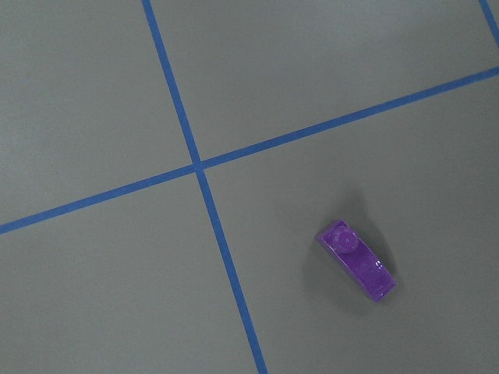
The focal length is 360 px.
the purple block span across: 34 mm
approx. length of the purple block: 95 mm
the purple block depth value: 364 mm
